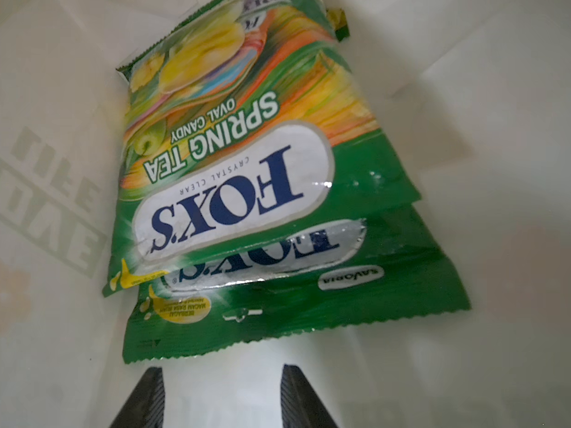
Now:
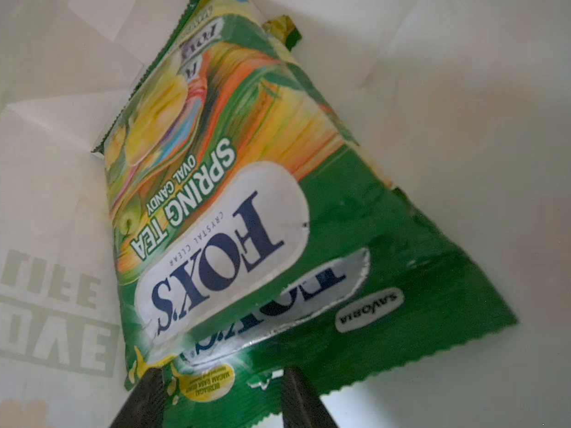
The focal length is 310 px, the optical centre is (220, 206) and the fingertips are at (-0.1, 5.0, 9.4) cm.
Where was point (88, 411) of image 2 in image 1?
[64, 298]
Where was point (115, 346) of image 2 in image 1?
[100, 253]
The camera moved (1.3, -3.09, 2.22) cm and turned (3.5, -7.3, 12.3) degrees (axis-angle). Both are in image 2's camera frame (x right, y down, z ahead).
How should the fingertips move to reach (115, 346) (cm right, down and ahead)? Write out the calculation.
Same point in image 1: (100, 253)
Lens distortion: small, but non-square pixels can throw off triangulation
Depth by eye ≈ 17.5 cm
Right of the camera ≈ -5.9 cm
Down from the camera ≈ 7.3 cm
From the fingertips = (right, down, depth) − fingertips = (-5.9, 7.3, 17.5) − (-0.1, 5.0, 9.4) = (-5.8, 2.3, 8.1) cm
Between the fingers? no
